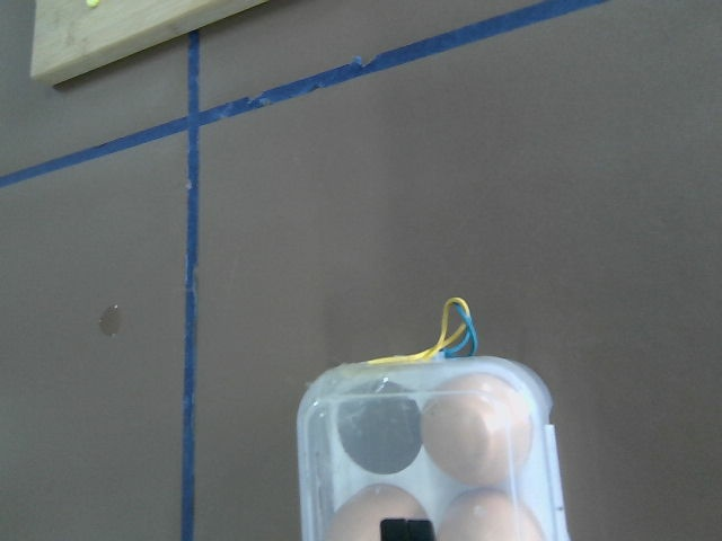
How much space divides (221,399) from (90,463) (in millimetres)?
135

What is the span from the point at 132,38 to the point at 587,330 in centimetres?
36.4

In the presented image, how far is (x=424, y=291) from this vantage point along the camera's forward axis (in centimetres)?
27.5

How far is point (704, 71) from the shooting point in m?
0.226

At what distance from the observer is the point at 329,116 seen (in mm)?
315

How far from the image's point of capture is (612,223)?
23.7cm

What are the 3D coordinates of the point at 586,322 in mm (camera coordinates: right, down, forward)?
(102, 25, 238)

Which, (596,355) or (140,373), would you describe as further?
(140,373)

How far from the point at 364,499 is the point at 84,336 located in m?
0.283

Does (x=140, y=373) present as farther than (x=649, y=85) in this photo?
Yes

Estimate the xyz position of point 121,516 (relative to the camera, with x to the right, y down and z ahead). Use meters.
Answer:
(-0.167, 0.172, 0.361)

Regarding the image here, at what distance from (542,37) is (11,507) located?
0.511 m

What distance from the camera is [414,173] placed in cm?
28.5

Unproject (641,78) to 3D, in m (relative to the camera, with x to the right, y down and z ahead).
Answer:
(0.127, -0.087, 0.238)

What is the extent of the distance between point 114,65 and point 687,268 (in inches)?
16.53

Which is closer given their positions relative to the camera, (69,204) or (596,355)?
(596,355)

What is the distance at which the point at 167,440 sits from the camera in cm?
34.8

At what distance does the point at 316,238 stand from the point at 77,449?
0.833ft

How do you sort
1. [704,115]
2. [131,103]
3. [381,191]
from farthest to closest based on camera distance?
[131,103], [381,191], [704,115]

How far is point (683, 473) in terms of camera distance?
0.216 metres

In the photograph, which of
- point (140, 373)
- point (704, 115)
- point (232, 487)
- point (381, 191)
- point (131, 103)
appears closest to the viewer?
point (704, 115)

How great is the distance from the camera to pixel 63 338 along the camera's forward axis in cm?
41.1

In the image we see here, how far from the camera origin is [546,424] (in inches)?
9.21
